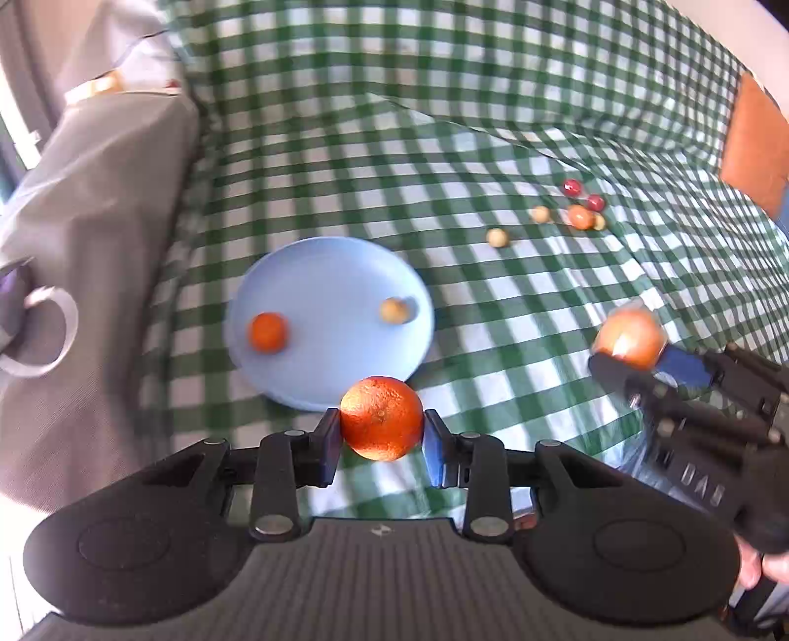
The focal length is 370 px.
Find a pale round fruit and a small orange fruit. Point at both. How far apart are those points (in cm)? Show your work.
Pale round fruit: at (395, 309), depth ≈ 35.8 cm
Small orange fruit: at (266, 330), depth ≈ 32.5 cm
Difference in the image plane ≈ 12.1 cm
Depth difference = 35.8 - 32.5 = 3.3 cm
Straight-line distance = sqrt(difference in the image plane^2 + depth difference^2) = sqrt(12.1^2 + 3.3^2) = 12.5 cm
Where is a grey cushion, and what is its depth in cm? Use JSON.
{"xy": [97, 196], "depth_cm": 25.3}
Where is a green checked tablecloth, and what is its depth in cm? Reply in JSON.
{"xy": [444, 148], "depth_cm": 55.0}
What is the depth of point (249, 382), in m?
0.327
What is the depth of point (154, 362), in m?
0.301
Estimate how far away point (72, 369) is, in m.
0.191
